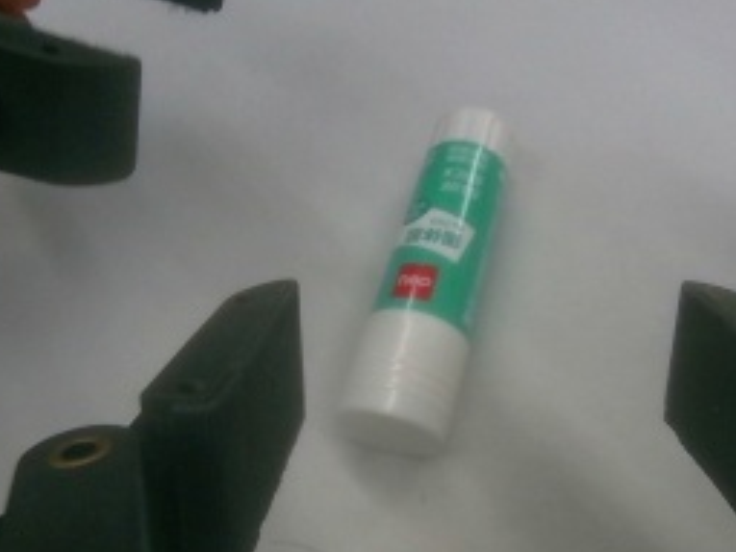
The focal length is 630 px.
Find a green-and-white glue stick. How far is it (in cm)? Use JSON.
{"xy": [402, 385], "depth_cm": 13.4}
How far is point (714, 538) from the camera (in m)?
0.13
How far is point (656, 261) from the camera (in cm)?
17.3
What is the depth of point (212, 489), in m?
0.07
